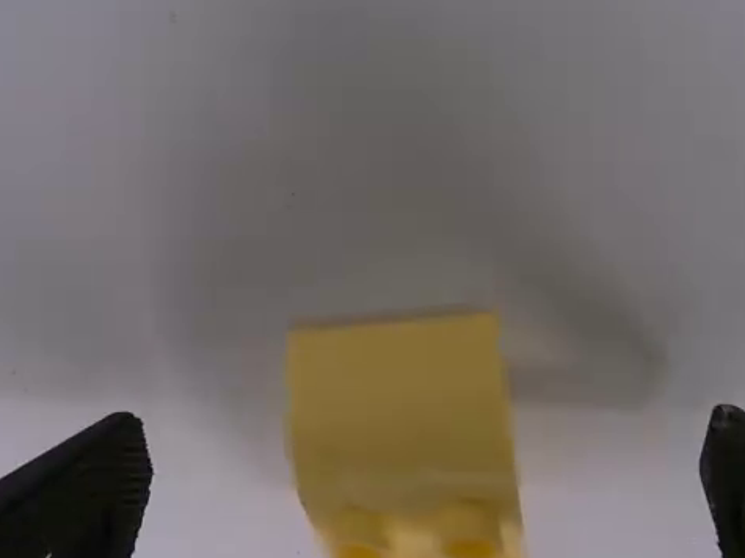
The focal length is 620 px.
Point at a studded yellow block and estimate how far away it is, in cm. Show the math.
Pixel: (405, 416)
Edge pixels: (293, 467), (513, 447)
Size in pixels = √((513 - 293)² + (467 - 447)²) = 221 px
Real size ≈ 3.1 cm
Depth = focal length × real size / size in pixels = 620 × 3.1 / 221 = 8.7 cm
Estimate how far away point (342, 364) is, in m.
0.091
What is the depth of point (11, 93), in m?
0.075
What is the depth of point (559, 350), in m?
0.098
